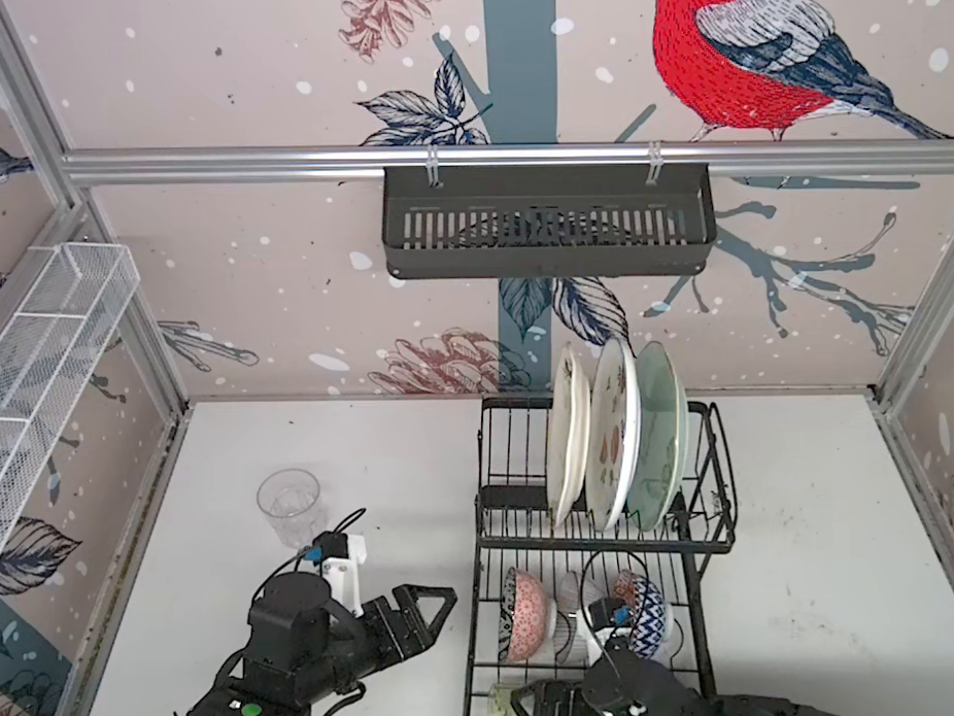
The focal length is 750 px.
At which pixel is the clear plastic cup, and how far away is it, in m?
(294, 500), 1.067 m
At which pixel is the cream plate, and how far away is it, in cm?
(568, 438), 69.4 cm
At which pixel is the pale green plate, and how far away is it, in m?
(660, 468), 0.711 m
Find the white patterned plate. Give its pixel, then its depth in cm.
(617, 474), 69.1 cm
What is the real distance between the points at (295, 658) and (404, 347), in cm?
67.6
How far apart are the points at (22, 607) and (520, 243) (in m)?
0.792
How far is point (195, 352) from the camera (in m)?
1.207
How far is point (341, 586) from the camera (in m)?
0.748
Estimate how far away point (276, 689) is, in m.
0.629
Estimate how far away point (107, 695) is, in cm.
91.5
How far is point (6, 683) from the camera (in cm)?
86.3
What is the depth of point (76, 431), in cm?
101.7
